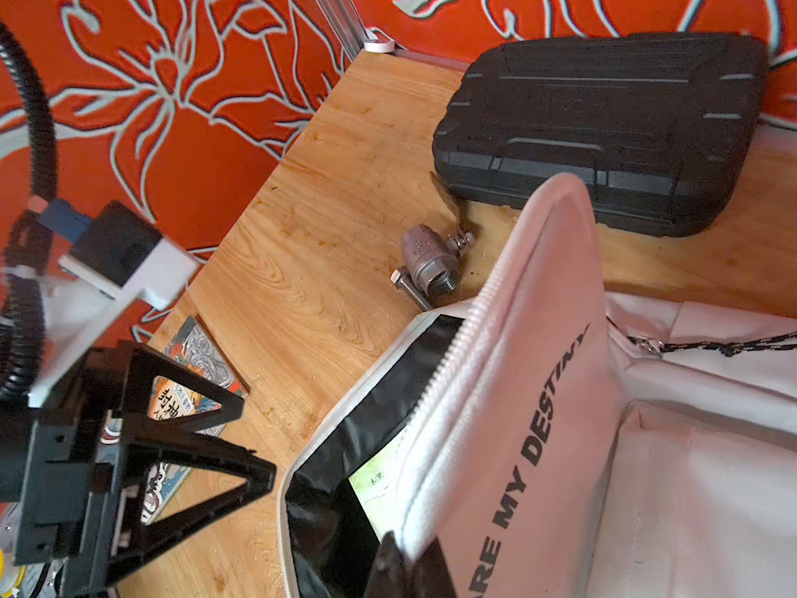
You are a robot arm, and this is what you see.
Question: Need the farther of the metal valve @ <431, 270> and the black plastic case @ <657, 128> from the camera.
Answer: The metal valve.

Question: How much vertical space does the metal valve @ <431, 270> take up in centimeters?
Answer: 4.3 centimeters.

